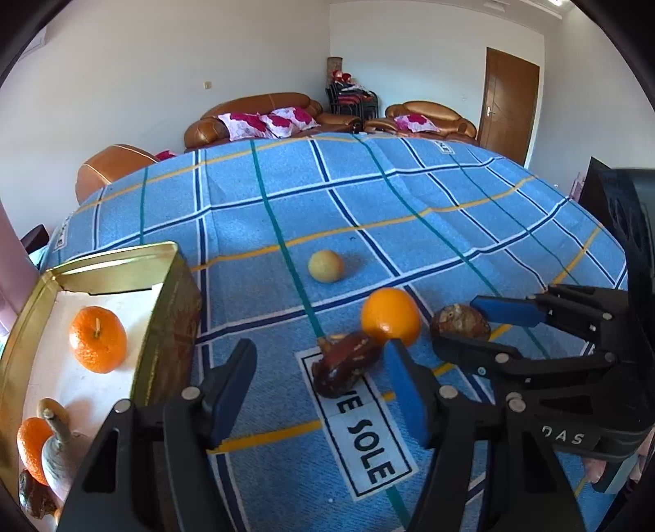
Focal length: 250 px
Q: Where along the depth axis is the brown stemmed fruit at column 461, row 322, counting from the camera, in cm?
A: About 13 centimeters
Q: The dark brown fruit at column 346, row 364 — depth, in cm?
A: About 11 centimeters
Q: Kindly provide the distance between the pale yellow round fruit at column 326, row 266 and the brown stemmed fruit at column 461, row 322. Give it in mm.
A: About 104 millimeters
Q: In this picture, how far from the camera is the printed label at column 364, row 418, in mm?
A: About 120 millimeters
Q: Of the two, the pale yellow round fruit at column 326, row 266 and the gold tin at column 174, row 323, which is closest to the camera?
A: The gold tin
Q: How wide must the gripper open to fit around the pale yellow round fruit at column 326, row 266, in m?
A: About 0.03 meters
